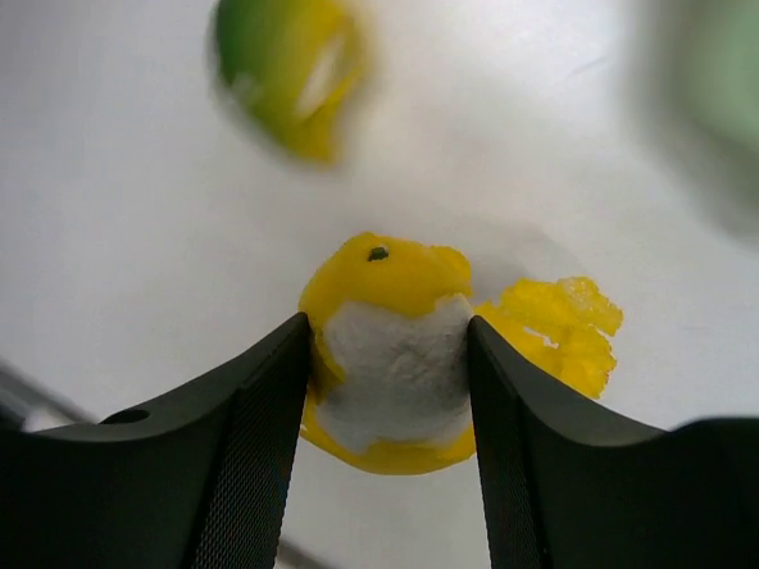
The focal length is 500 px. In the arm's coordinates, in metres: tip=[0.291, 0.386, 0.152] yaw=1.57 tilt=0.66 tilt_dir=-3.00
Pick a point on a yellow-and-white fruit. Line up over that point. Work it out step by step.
Yellow-and-white fruit: pixel (385, 281)
Spot straight below the gripper: (389, 324)
Gap right in the image ≈ 0.001 m
Gap up in the image ≈ 0.018 m
Image right, in the arm's axes = (cos(yaw), sin(yaw)) = (cos(1.57), sin(1.57)) = (0.001, 1.000)
Image up, in the arm's axes = (-sin(yaw), cos(yaw)) = (-1.000, 0.001)
Move = gap right × image right + gap up × image up = 0.001 × (0.001, 1.000) + 0.018 × (-1.000, 0.001) = (-0.018, 0.001) m
New position = tip + move = (0.291, 0.386) + (-0.018, 0.001) = (0.273, 0.387) m
Distance to move = √((-0.018)² + 0.001²) = 0.018 m
Lined up already (within 0.02 m)? 0.018 < 0.02, so yes
